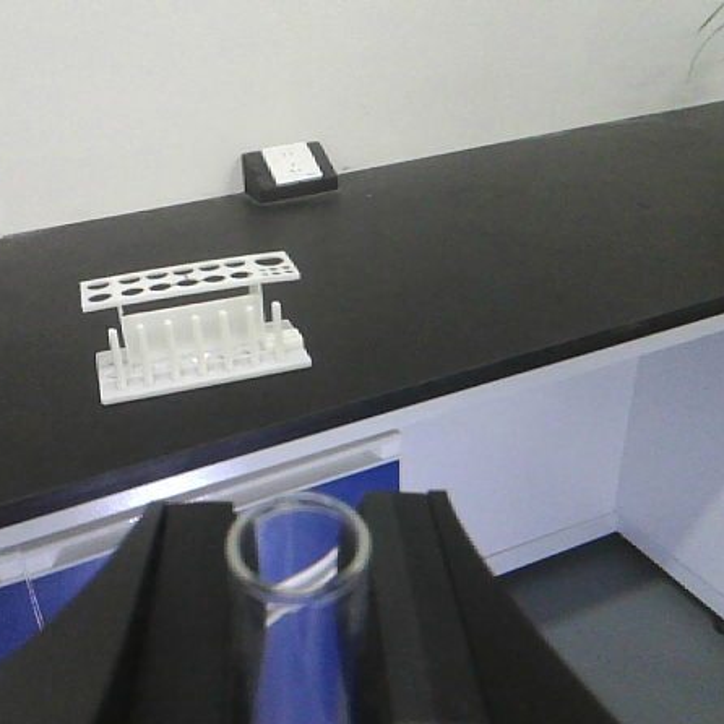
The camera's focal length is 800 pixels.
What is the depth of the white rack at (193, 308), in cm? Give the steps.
Real size ≈ 13.5 cm
Opposite edges: (185, 263), (207, 386)
Apparent size = √((207 - 185)² + (386 - 263)²) = 125 px
Distance = focal length × real size / apparent size = 800 × 13.5 / 125 = 86.4 cm
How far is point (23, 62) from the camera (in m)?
1.185
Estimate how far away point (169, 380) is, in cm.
80.8
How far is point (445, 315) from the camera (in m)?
0.909
